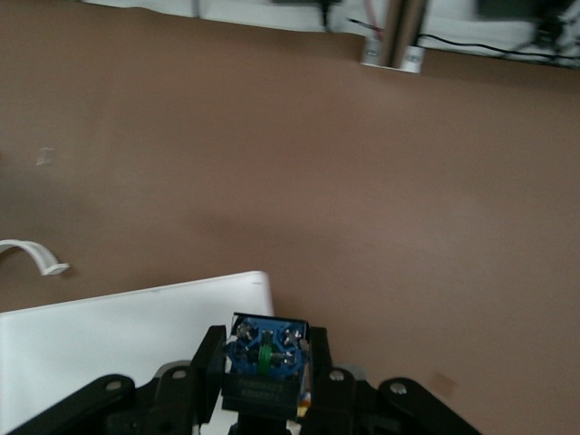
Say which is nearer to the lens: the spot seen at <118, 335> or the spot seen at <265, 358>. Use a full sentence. Of the spot seen at <118, 335> and the spot seen at <265, 358>, the camera is closer to the spot seen at <265, 358>.
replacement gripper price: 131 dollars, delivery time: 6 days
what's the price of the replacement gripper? the replacement gripper costs 131 dollars.
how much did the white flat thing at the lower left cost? can't tell from the photo
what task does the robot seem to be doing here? unclear, maybe reaching toward something white
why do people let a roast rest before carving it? resting helps the meat hold on to its juices when it's cut.
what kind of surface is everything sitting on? it's a plain, smooth brown surface.
